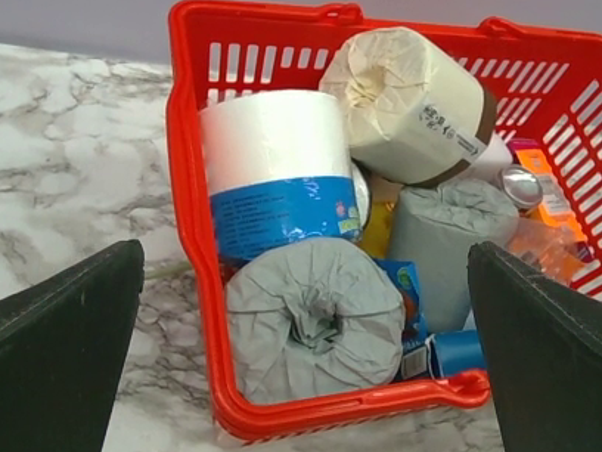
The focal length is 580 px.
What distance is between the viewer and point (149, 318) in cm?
55.1

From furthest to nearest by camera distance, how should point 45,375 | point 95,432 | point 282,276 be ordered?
point 282,276, point 95,432, point 45,375

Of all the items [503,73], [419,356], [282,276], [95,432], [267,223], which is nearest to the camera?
[95,432]

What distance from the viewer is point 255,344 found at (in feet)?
1.113

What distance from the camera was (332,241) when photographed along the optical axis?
0.357m

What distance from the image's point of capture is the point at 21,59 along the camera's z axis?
670 millimetres

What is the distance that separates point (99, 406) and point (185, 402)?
414mm

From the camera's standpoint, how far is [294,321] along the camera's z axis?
0.353 meters

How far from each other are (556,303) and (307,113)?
1.018 ft

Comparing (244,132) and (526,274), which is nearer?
(526,274)

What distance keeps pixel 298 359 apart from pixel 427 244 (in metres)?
0.183

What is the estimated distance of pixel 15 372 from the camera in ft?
0.311

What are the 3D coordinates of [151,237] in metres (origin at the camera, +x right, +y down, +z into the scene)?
(-0.150, 0.010, 0.591)

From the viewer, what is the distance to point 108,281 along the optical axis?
131 millimetres

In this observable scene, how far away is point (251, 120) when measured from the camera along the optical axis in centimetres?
38.6

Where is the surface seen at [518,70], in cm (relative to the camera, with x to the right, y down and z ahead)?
(22.2, -15.8, 56.7)

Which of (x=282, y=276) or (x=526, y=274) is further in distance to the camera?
(x=282, y=276)

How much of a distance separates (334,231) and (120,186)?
315 mm

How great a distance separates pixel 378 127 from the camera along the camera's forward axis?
43.9 centimetres

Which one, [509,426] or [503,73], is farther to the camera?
[503,73]

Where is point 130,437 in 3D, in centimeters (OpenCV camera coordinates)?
(-14.1, 17.5, 49.8)

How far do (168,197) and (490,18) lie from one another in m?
0.370

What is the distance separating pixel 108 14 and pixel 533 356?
2.200 ft
